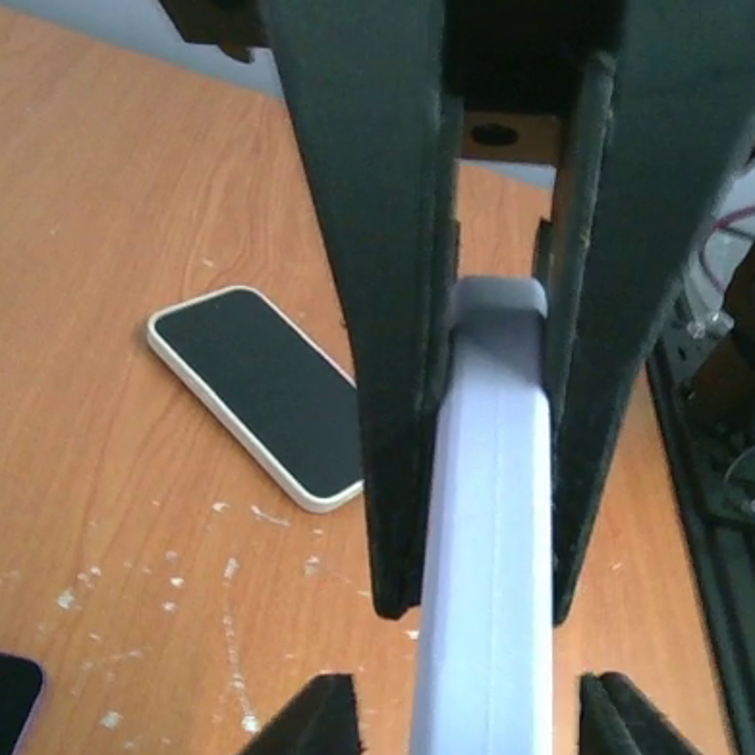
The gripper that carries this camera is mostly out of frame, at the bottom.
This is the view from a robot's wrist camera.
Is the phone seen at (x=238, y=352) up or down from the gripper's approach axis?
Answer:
down
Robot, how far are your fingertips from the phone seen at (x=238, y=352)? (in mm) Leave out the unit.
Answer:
355
